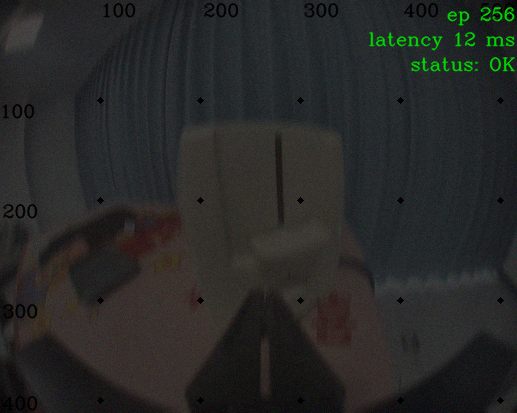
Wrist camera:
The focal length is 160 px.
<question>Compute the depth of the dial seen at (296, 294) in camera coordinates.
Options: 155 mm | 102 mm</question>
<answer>102 mm</answer>
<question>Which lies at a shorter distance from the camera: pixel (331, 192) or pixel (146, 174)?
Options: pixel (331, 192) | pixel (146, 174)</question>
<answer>pixel (331, 192)</answer>
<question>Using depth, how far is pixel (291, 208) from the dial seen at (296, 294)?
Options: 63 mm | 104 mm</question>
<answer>63 mm</answer>
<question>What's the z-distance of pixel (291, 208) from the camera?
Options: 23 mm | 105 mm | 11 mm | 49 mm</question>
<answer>105 mm</answer>
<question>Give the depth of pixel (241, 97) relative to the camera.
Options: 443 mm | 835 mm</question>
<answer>835 mm</answer>
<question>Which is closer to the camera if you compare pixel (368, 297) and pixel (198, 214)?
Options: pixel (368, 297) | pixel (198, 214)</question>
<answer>pixel (198, 214)</answer>
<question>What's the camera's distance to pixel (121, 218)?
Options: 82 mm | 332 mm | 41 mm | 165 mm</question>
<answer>332 mm</answer>
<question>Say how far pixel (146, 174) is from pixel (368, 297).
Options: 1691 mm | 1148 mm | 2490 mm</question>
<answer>1691 mm</answer>
